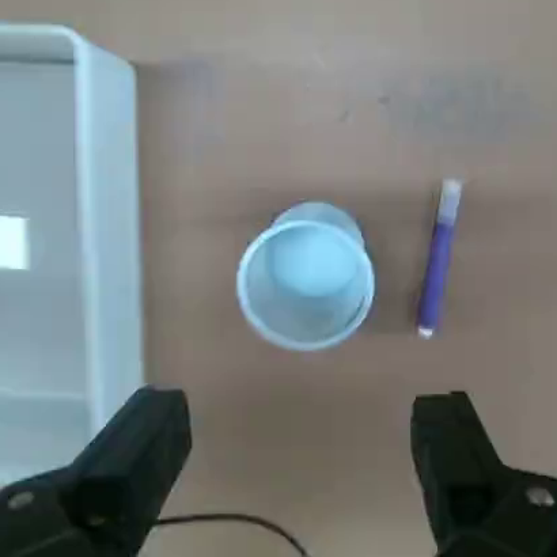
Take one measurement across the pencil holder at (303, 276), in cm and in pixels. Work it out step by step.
Physical size ≈ 9.5 cm
Edges: (257, 329), (359, 234)
Size in the image = √((359 − 257)² + (329 − 234)²) = 139 px
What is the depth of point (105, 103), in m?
0.354
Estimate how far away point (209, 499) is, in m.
0.497
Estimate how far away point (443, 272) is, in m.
0.440
